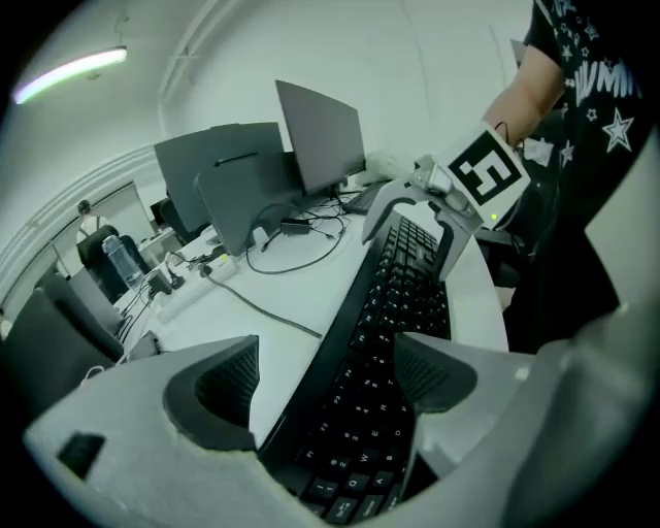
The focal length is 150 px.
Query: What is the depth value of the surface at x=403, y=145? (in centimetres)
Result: 83.7
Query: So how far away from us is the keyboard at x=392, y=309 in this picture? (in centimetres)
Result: 15.0
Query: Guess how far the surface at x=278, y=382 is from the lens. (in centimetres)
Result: 15.6
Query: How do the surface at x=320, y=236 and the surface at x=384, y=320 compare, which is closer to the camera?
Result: surface at x=384, y=320
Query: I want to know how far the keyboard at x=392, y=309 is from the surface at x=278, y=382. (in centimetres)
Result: 15.9
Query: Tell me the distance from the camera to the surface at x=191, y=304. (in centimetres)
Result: 29.3
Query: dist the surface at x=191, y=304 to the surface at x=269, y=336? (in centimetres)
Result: 25.7
